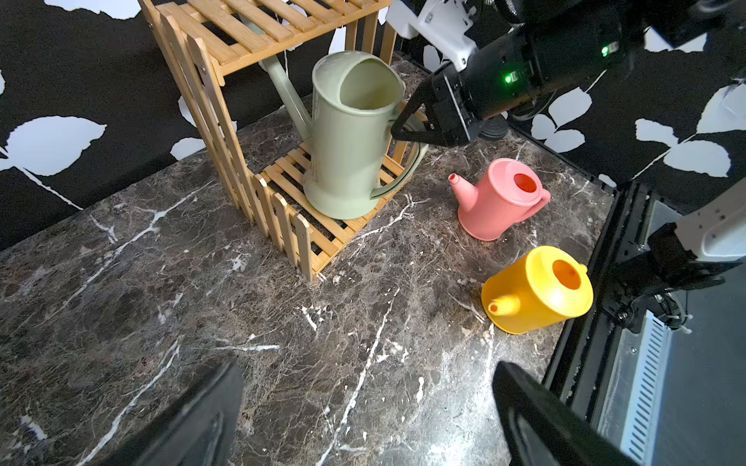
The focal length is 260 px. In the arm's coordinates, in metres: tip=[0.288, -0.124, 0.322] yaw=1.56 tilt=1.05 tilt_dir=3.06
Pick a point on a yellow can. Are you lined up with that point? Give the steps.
Yellow can: at (540, 293)
Spot straight below the gripper: (340, 397)
Offset right in the picture ~ 0.251 m
Offset up in the picture ~ 0.105 m
Picture right, in the arm's axes = (cos(yaw), sin(yaw)) = (cos(1.56), sin(1.56)) = (0.011, 1.000)
Picture up, in the arm's axes = (-sin(yaw), cos(yaw)) = (-1.000, 0.011)
Move = offset right * picture right + offset up * picture up = 0.251 * (0.011, 1.000) + 0.105 * (-1.000, 0.011) = (-0.102, 0.252) m
Goal = tip + move = (0.288, -0.124) + (-0.102, 0.252) = (0.186, 0.128) m
Length of the move = sqrt((-0.102)**2 + 0.252**2) = 0.272 m
Lined up (within 0.02 m)? 0.272 >= 0.02, so no
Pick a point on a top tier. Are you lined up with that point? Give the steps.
Top tier: at (255, 47)
Spot straight below the gripper: (340, 397)
Offset right in the picture ~ -0.100 m
Offset up in the picture ~ 0.250 m
Picture right, in the arm's axes = (cos(yaw), sin(yaw)) = (cos(1.56), sin(1.56)) = (0.011, 1.000)
Picture up, in the arm's axes = (-sin(yaw), cos(yaw)) = (-1.000, 0.011)
Move = offset right * picture right + offset up * picture up = -0.100 * (0.011, 1.000) + 0.250 * (-1.000, 0.011) = (-0.251, -0.097) m
Goal = tip + move = (0.288, -0.124) + (-0.251, -0.097) = (0.037, -0.221) m
Length of the move = sqrt((-0.251)**2 + (-0.097)**2) = 0.269 m
Lined up (within 0.02 m)? 0.269 >= 0.02, so no
